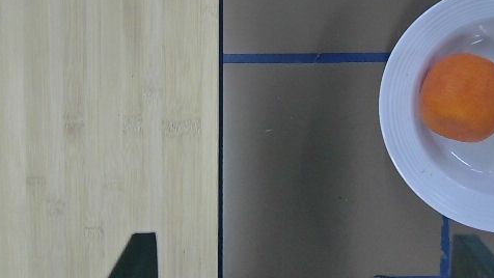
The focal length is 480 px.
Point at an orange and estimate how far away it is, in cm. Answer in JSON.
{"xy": [463, 94], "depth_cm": 43.8}
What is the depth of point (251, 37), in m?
0.48
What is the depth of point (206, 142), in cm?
48.1
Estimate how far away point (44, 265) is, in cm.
48.5
